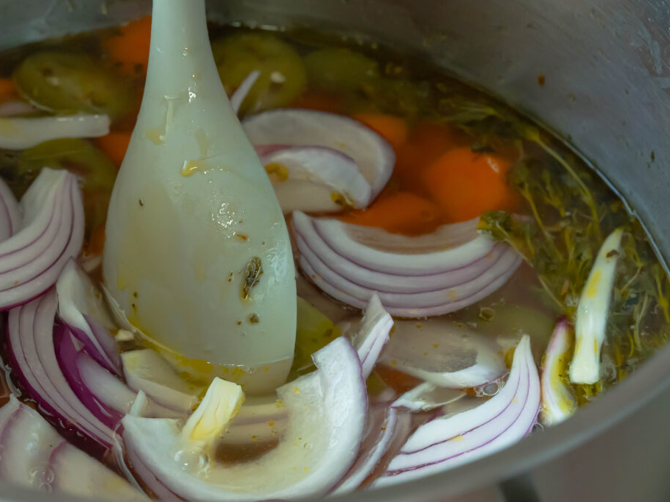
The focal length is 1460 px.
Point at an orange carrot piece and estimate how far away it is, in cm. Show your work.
Position in the image: (469, 183)
Opposite edges: (422, 179), (512, 191)
Span in the image = √((512 − 422)² + (191 − 179)²) = 91 px
Actual span ≈ 3.1 cm
Depth = focal length × actual span ÷ span in the image = 1460 × 3.1 ÷ 91 = 49.7 cm
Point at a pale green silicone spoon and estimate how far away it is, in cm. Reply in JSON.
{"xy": [194, 165], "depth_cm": 43.9}
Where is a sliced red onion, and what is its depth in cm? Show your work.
Position in the image: (281, 466)
Opposite edges: (152, 478), (367, 407)
Span in the image = √((367 − 152)² + (478 − 407)²) = 226 px
Actual span ≈ 6.3 cm
Depth = focal length × actual span ÷ span in the image = 1460 × 6.3 ÷ 226 = 40.7 cm
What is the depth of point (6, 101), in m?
0.527
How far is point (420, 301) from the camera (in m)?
0.465
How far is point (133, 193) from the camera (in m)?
0.445
